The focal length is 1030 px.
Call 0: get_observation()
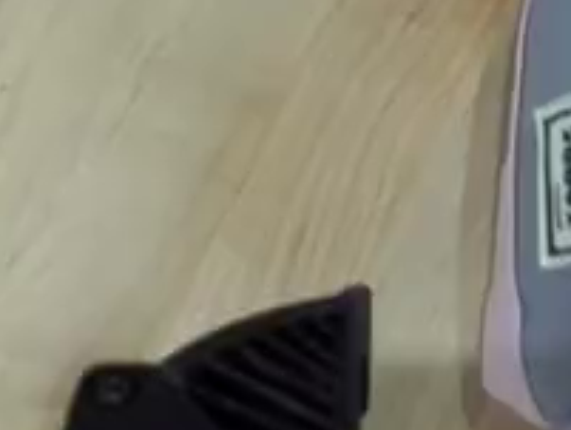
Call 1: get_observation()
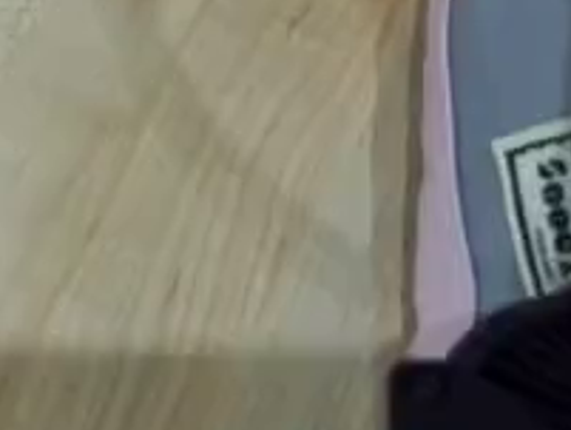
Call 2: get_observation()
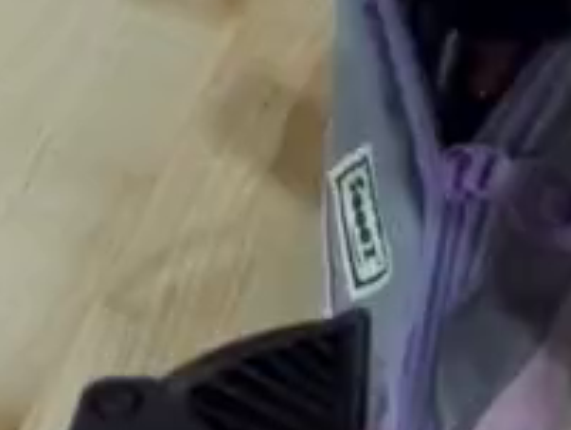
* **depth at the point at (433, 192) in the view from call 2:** 24.9 cm.
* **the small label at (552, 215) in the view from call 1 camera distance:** 17.3 cm.
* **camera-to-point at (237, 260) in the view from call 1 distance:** 25.0 cm.
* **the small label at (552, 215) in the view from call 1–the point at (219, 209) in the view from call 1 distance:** 10.1 cm.
